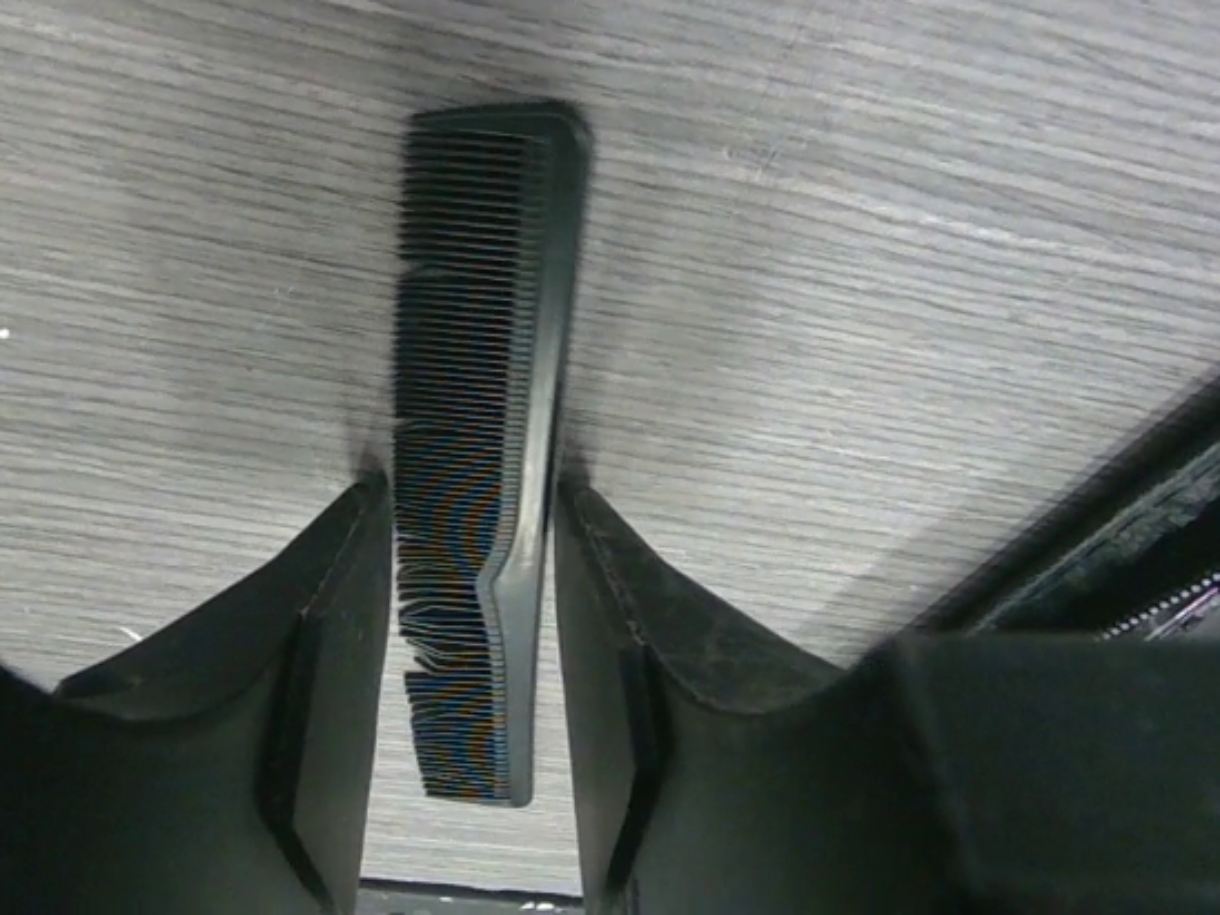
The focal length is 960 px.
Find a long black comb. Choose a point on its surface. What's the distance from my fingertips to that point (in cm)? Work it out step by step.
Where the fingertips would meet: pixel (464, 501), depth ~ 14.9 cm
Long black comb: pixel (495, 159), depth ~ 10.7 cm
Forward = object depth - fingertip depth = 10.7 - 14.9 = -4.2 cm
Right of the fingertips ~ 0.4 cm
Down from the fingertips ~ -4.3 cm
Straight-line distance = sqrt(forward**2 + right**2 + down**2) = sqrt((-4.2)**2 + 0.4**2 + (-4.3)**2) = 6.0 cm
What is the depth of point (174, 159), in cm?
10.9
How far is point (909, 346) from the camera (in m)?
0.128
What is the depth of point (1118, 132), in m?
0.106
